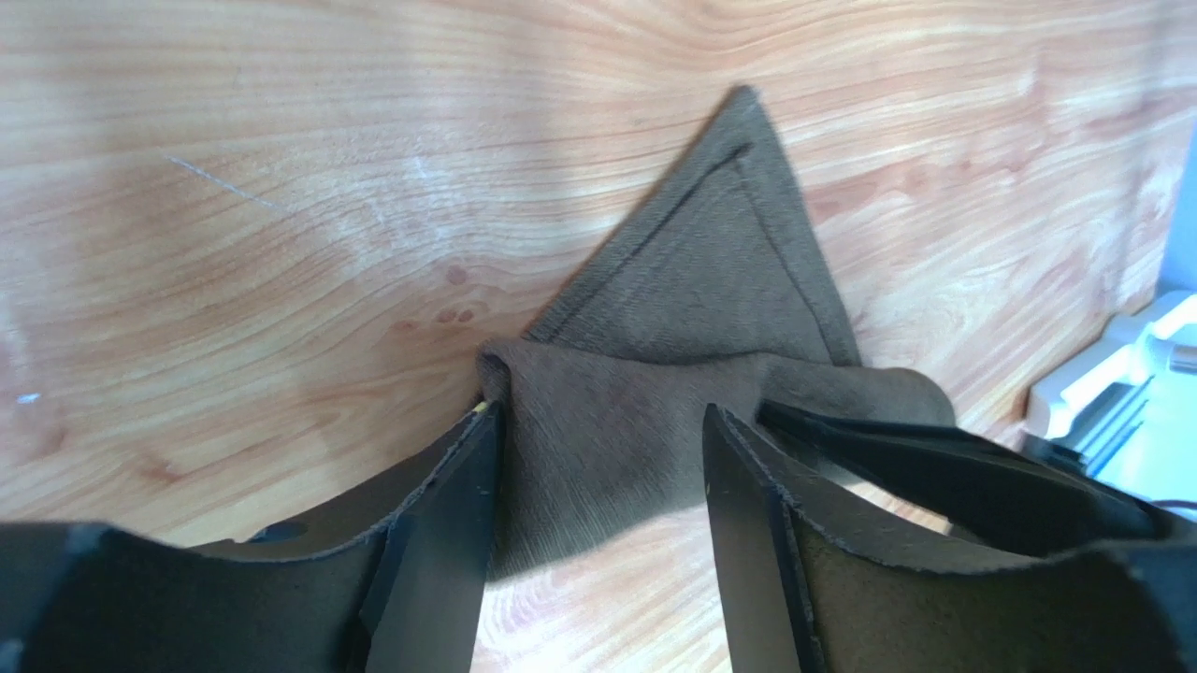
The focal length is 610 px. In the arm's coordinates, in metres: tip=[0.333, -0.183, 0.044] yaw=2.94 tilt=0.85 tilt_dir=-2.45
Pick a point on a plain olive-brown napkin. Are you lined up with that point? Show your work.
Plain olive-brown napkin: pixel (696, 321)
Going straight down, the gripper lands at: (559, 395)
Offset right in the picture ≈ 0.067 m
Offset up in the picture ≈ 0.010 m
Picture right, in the arm's axes = (cos(yaw), sin(yaw)) = (cos(2.94), sin(2.94)) = (-0.980, 0.200)
Picture up, in the arm's axes = (-sin(yaw), cos(yaw)) = (-0.200, -0.980)
Move = offset right × picture right + offset up × picture up = 0.067 × (-0.980, 0.200) + 0.010 × (-0.200, -0.980) = (-0.068, 0.004) m
New position = tip + move = (0.333, -0.183) + (-0.068, 0.004) = (0.265, -0.179) m
Distance to move = √((-0.068)² + 0.004²) = 0.068 m
Lined up (within 0.02 m)? 0.068 ≥ 0.02, so no
